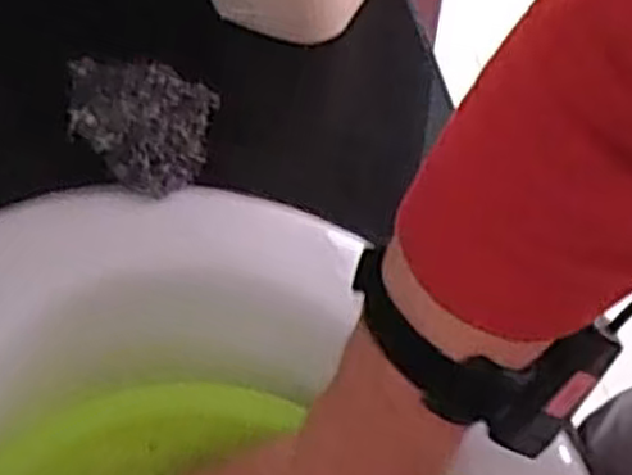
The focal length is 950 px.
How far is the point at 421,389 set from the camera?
384mm

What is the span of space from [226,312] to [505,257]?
8.27 inches

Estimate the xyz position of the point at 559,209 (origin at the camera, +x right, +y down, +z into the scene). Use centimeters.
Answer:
(8.0, -0.9, 31.3)

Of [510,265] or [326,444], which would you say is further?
[326,444]

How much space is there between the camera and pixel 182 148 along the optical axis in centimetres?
51.7

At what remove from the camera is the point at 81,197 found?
52.1cm

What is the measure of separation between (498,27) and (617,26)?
132.9 cm

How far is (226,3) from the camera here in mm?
554

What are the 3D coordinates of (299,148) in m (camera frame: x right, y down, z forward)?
(-0.016, -0.087, 0.933)

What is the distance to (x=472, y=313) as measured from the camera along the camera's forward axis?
35.4 centimetres

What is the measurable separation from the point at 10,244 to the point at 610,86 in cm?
34.4

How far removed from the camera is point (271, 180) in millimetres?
945

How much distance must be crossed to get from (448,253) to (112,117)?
222mm

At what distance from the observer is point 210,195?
0.52 meters

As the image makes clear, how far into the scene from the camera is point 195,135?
20.65 inches

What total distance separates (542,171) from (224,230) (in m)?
0.24

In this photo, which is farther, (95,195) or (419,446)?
(95,195)

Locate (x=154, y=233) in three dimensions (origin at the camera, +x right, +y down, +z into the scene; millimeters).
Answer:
(-87, -2, 510)

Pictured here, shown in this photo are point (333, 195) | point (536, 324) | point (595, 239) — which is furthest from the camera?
point (333, 195)

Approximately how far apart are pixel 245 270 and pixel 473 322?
6.99 inches

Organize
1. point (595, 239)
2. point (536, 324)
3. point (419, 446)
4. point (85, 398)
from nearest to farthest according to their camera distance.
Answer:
point (595, 239) < point (536, 324) < point (419, 446) < point (85, 398)

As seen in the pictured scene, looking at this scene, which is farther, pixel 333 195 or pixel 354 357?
pixel 333 195

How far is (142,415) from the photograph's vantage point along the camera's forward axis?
50.0cm
